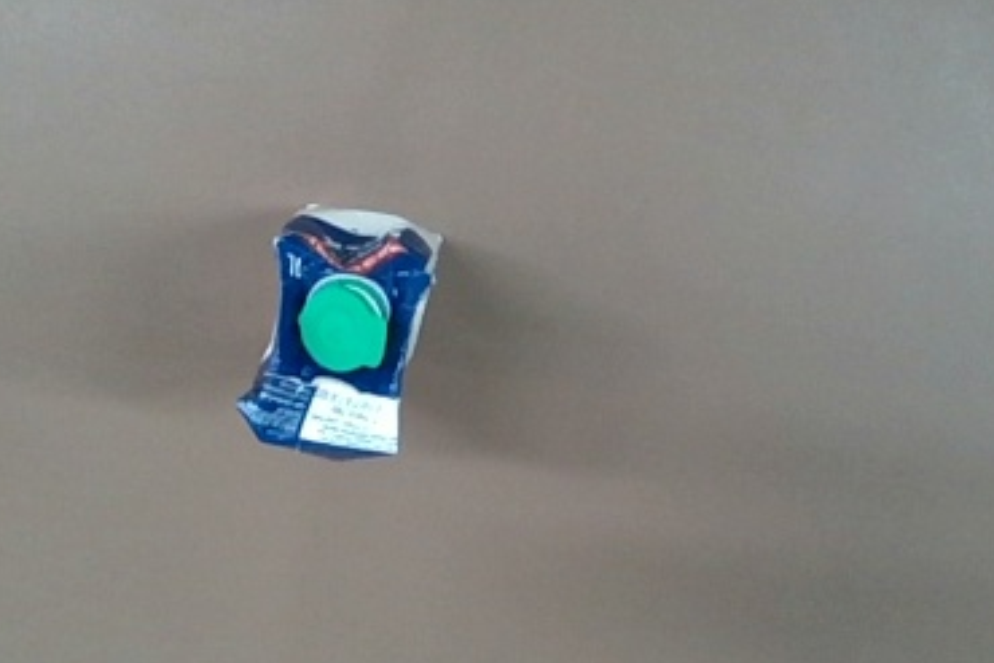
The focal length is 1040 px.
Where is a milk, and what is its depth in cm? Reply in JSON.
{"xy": [342, 336], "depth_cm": 36.5}
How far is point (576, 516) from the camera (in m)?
0.59
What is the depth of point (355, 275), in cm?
36.9
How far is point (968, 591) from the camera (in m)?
0.59
